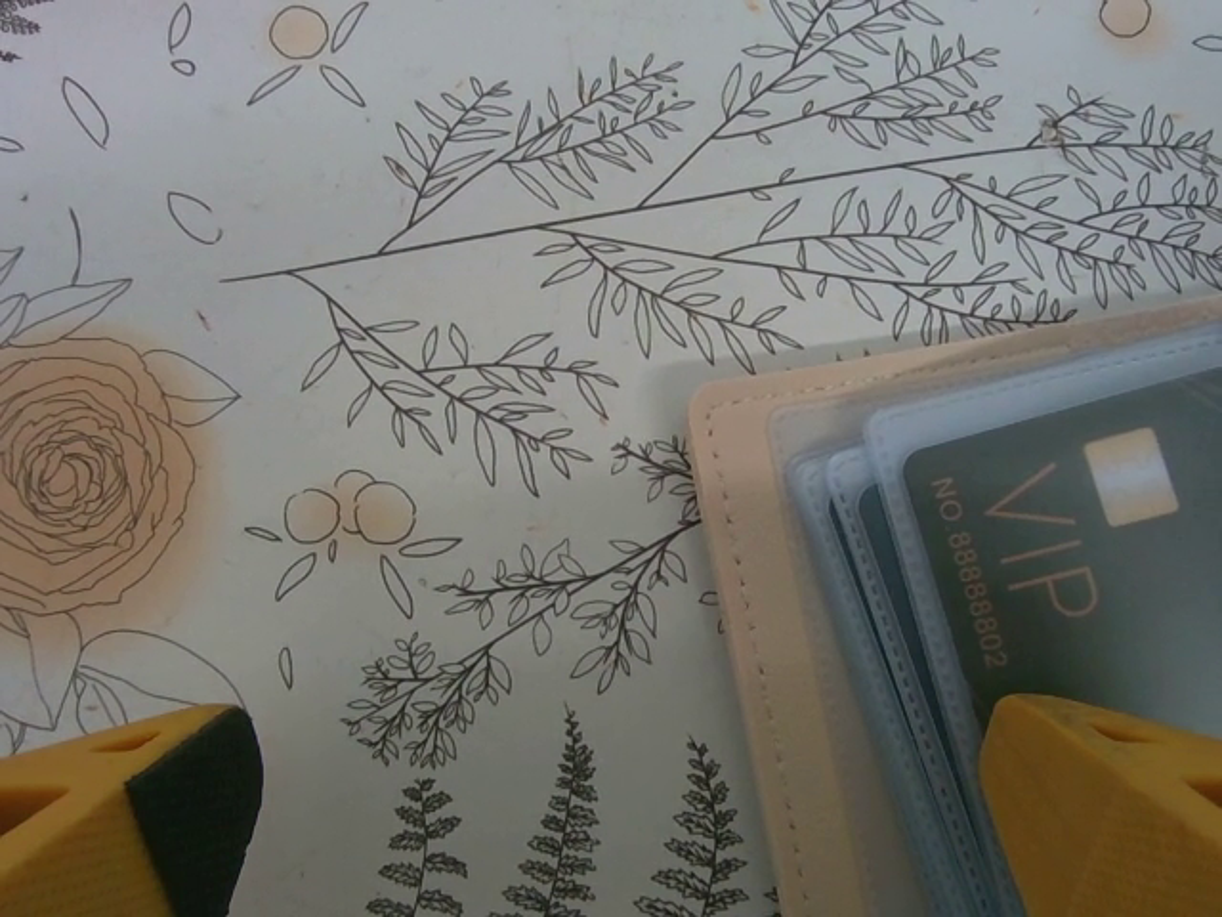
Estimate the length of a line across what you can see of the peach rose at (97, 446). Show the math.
Real span ≈ 3.9 cm
Edges: (97, 341), (97, 604)
Span in the image = 604 − 341 = 263 px
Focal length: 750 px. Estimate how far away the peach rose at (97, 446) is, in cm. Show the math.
Depth = focal length × real span ÷ span in the image = 750 × 3.9 ÷ 263 = 11.1 cm
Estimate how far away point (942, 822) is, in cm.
10.2
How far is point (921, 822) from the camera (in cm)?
10.3
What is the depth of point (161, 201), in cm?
11.5
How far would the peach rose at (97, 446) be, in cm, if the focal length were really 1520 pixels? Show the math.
Depth = focal length × real span ÷ span in the image = 1520 × 3.9 ÷ 263 = 22.5 cm
